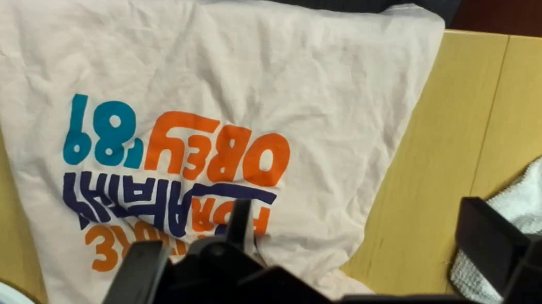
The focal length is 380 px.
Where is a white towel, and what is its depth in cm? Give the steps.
Position in the image: (186, 103)
Opposite edges: (13, 173), (415, 103)
Apparent size = √((415 - 13)² + (173 - 103)²) = 408 px
Actual size ≈ 34.9 cm
Depth = focal length · actual size / apparent size = 380 · 34.9 / 408 = 32.5 cm
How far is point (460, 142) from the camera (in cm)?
38.7
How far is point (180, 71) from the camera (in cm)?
30.8
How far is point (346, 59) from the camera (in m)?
0.330
